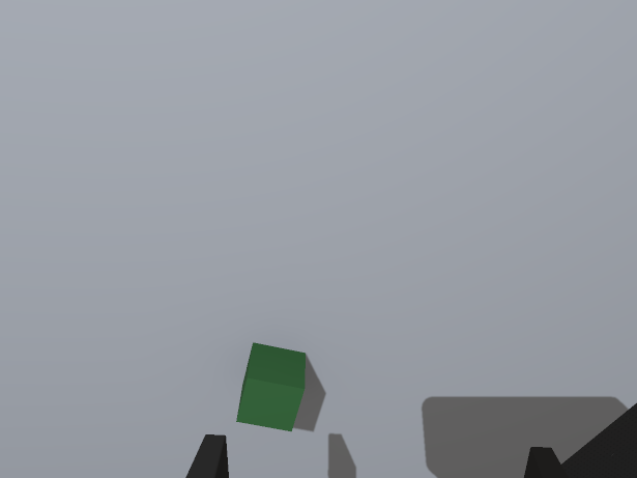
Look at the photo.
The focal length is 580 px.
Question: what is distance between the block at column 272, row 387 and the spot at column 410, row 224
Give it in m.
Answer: ~0.073 m

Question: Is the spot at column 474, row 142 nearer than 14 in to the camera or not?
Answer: yes

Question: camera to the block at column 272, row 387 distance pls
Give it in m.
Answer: ~0.201 m

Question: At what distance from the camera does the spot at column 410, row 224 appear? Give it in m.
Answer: ~0.196 m

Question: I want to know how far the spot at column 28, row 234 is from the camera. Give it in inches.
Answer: ~7.8 in

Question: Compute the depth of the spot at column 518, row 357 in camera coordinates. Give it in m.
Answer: ~0.220 m

